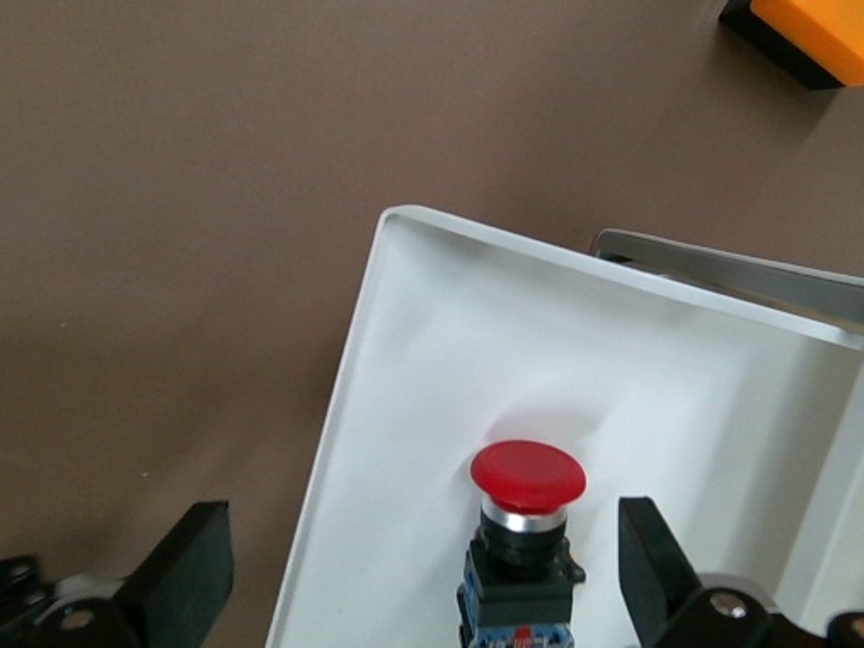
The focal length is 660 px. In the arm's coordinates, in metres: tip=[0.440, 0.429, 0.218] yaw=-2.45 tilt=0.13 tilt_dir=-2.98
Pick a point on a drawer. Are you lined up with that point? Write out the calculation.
Drawer: pixel (414, 372)
Spot straight below the gripper: (412, 408)
Gap right in the picture ≈ 0.002 m
Gap up in the picture ≈ 0.013 m
Picture right, in the arm's axes = (cos(yaw), sin(yaw)) = (cos(-2.45), sin(-2.45)) = (-0.770, -0.638)
Picture up, in the arm's axes = (-sin(yaw), cos(yaw)) = (0.638, -0.770)
Move = gap right × picture right + gap up × picture up = 0.002 × (-0.770, -0.638) + 0.013 × (0.638, -0.770) = (0.007, -0.011) m
Goal = tip + move = (0.440, 0.429) + (0.007, -0.011) = (0.447, 0.418) m
Distance to move = √(0.007² + (-0.011)²) = 0.013 m
Lined up (within 0.02 m)? 0.013 < 0.02, so yes
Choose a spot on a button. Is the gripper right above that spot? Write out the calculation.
Button: pixel (527, 544)
Spot straight below the gripper: (412, 408)
Gap right in the picture ≈ 0.036 m
Gap up in the picture ≈ -0.039 m
Picture right, in the arm's axes = (cos(yaw), sin(yaw)) = (cos(-2.45), sin(-2.45)) = (-0.770, -0.638)
Picture up, in the arm's axes = (-sin(yaw), cos(yaw)) = (0.638, -0.770)
Move = gap right × picture right + gap up × picture up = 0.036 × (-0.770, -0.638) + (-0.039) × (0.638, -0.770) = (-0.053, 0.007) m
Goal = tip + move = (0.440, 0.429) + (-0.053, 0.007) = (0.387, 0.436) m
Distance to move = √((-0.053)² + 0.007²) = 0.053 m
Lined up (within 0.02 m)? 0.053 ≥ 0.02, so no
